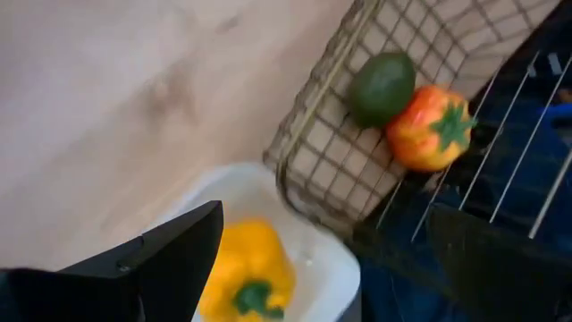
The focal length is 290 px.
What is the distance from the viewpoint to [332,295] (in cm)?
30.9

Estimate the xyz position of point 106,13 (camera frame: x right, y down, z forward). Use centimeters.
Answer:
(-13.0, -10.7, 20.4)

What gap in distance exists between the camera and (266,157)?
0.27 meters

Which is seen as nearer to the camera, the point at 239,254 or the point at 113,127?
the point at 239,254

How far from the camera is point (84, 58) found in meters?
0.20

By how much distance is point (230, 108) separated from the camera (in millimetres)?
247

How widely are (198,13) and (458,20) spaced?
294 mm

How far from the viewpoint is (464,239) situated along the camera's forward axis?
7.7 cm

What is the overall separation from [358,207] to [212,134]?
172 millimetres

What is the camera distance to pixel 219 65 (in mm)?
239

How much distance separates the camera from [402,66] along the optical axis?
24.6cm

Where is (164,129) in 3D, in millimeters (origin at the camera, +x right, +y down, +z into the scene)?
(-99, -28, 230)

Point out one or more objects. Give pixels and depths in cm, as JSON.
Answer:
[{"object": "shallow rounded tray", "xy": [332, 263], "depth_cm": 30.6}]

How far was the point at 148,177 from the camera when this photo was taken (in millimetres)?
230

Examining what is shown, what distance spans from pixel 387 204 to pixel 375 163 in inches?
2.01

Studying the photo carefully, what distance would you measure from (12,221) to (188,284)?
205 millimetres

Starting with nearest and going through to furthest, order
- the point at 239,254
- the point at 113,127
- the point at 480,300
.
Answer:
1. the point at 480,300
2. the point at 239,254
3. the point at 113,127

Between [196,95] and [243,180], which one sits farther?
[243,180]
